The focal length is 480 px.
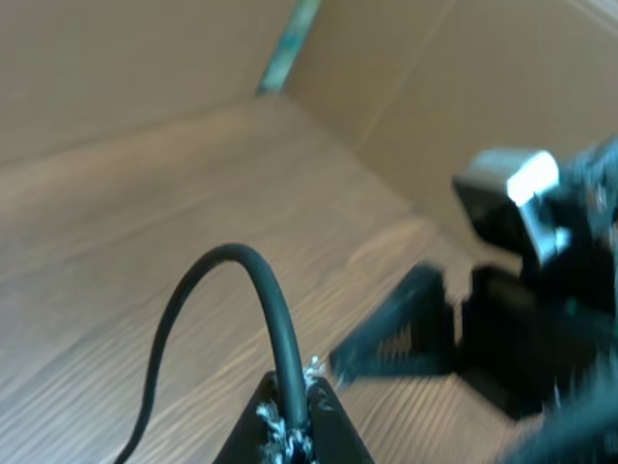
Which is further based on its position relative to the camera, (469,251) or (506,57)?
(469,251)

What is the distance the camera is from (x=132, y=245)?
23.93 inches

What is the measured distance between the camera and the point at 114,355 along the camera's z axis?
51.0 centimetres

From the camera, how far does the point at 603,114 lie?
0.691 meters

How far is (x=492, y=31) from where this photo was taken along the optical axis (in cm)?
73.1

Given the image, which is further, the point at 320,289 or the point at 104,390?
the point at 320,289

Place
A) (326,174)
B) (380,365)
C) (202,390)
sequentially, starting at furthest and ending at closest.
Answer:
1. (326,174)
2. (202,390)
3. (380,365)

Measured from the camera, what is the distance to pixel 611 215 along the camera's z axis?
0.613ft

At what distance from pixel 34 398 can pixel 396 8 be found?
0.753 metres

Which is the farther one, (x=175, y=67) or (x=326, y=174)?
(x=326, y=174)

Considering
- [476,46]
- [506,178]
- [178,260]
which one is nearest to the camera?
[506,178]

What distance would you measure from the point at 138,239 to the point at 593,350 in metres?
0.547

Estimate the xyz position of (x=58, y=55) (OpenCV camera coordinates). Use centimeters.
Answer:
(-29.5, -20.8, 55.8)

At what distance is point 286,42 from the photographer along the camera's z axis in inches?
36.27

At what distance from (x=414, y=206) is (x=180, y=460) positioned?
0.624 m

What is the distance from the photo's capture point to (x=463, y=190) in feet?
0.708

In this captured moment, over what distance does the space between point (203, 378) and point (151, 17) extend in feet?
1.519

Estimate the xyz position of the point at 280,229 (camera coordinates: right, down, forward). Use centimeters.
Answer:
(-4.3, -0.5, 74.0)

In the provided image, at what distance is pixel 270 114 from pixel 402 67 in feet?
0.859

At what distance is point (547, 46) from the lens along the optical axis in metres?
0.698

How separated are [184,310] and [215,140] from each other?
1.114 feet

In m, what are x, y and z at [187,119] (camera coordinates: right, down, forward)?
(-0.207, -0.191, 0.814)

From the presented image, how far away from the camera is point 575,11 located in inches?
26.08
